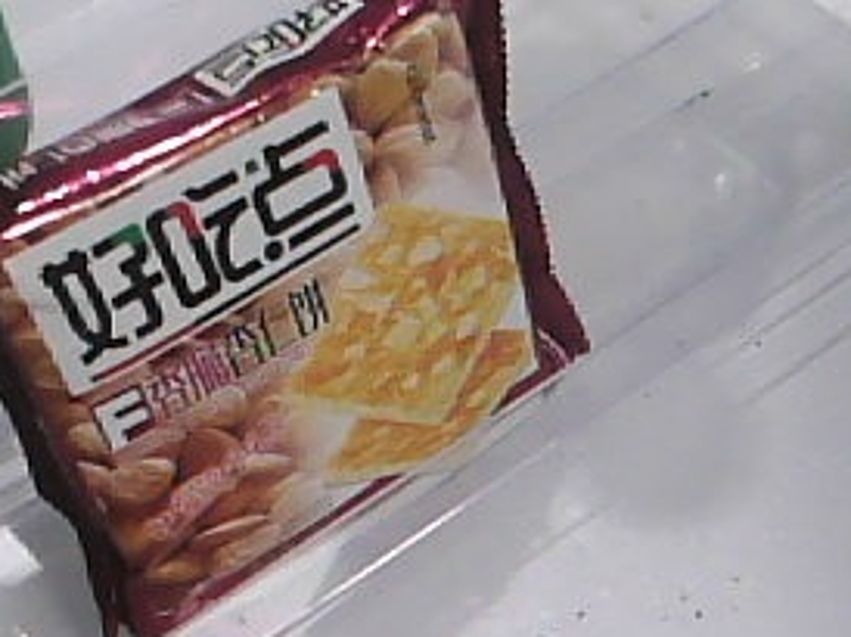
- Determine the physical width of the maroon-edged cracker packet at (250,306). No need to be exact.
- 14 centimeters
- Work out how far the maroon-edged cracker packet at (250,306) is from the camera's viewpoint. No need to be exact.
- 33 centimeters
